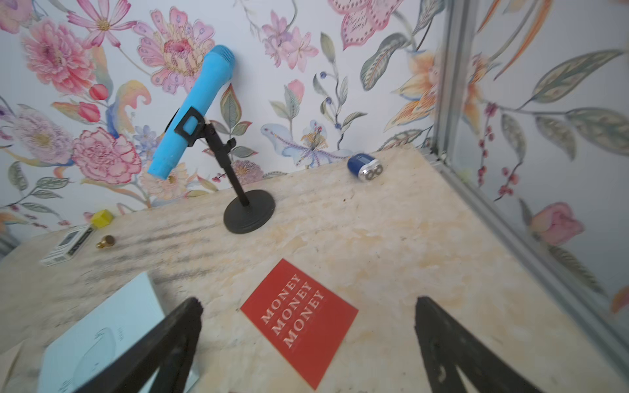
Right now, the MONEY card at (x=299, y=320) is 9.0 inches from the gripper tips.
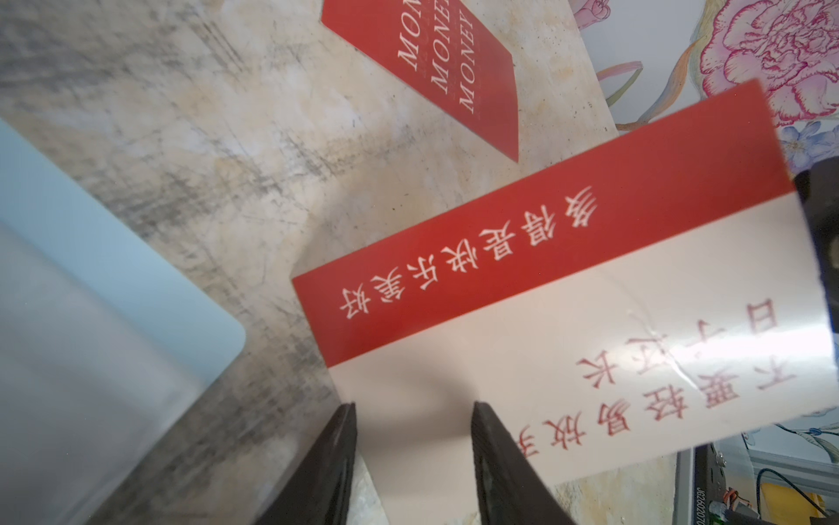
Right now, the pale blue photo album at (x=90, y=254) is 3.7 inches from the gripper tips.
